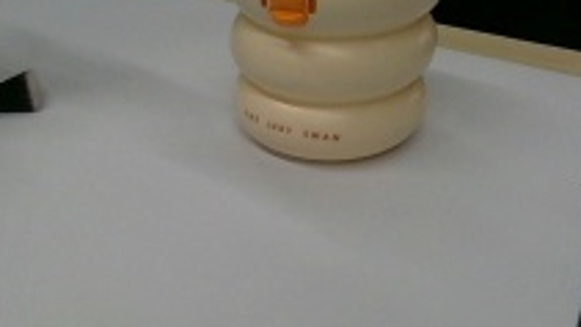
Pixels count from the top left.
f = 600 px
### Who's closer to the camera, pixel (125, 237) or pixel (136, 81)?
Pixel (125, 237) is nearer.

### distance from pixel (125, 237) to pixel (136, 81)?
164mm or so.

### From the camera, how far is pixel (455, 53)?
421mm, roughly.

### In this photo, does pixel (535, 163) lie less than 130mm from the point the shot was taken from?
no

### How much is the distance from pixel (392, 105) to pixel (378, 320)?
roughly 114mm

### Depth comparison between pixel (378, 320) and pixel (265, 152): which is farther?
Pixel (265, 152) is further.

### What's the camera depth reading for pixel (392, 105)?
Its depth is about 296mm.

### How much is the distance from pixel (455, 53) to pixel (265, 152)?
I'd say 173mm.

